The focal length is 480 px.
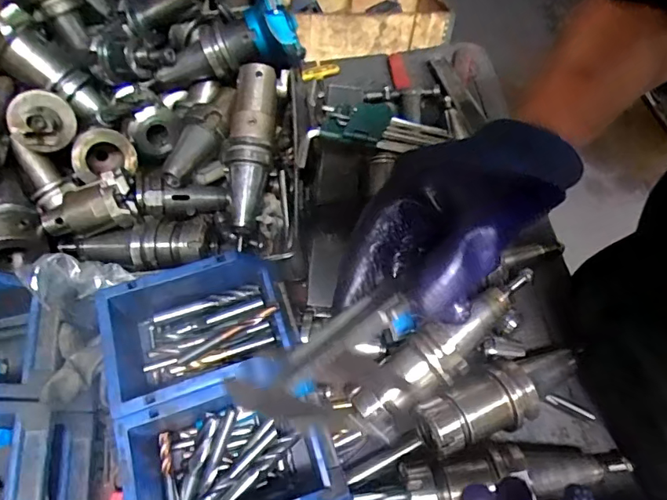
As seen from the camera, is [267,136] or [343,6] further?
[343,6]

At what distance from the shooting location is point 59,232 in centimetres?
47.4

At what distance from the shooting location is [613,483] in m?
0.42

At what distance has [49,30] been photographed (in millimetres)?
608

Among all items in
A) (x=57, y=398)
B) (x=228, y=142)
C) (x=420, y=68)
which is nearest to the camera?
(x=57, y=398)

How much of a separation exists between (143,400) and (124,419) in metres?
0.02

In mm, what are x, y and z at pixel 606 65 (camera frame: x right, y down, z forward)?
(176, -119, 310)

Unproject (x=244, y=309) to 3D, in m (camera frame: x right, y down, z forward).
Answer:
(-0.082, 0.055, 0.442)

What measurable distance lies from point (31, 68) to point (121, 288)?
0.33 meters

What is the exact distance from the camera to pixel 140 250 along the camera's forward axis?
476mm

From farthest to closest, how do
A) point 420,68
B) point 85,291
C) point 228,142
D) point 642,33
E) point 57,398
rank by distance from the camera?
point 420,68, point 228,142, point 85,291, point 57,398, point 642,33

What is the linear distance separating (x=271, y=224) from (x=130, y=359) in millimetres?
193

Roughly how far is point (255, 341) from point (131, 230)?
169mm

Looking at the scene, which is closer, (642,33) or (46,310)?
(642,33)

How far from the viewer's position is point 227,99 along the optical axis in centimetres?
56.1

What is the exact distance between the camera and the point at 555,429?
45.6 cm

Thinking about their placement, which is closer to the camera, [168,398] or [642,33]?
[642,33]

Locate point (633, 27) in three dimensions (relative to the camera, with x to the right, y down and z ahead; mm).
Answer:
(194, -144, 312)

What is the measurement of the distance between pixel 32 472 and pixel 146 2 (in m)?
0.50

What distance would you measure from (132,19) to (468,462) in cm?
60.3

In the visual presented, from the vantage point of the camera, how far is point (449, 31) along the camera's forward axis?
1.29 m

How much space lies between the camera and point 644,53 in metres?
0.32

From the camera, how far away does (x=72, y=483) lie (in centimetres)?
42.2
